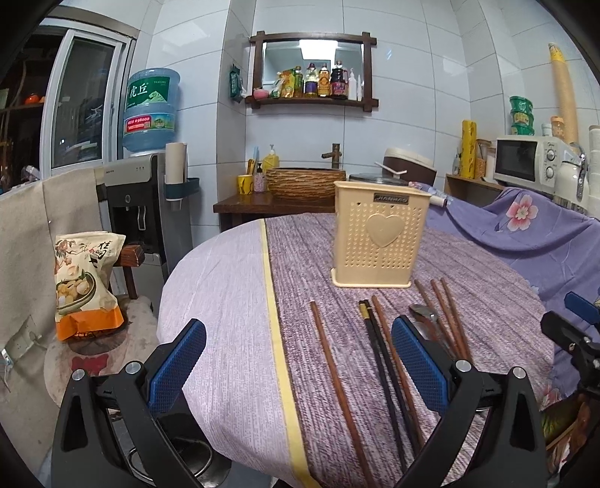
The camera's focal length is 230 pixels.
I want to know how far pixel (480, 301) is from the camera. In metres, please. I'd say 0.293 m.
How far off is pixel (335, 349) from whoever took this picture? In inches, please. The depth is 9.2 in.
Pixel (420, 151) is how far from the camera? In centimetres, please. The camera is 119.5 cm from pixel (420, 151).
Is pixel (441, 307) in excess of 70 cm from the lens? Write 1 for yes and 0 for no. 0
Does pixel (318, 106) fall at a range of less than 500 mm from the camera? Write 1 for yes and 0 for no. 0
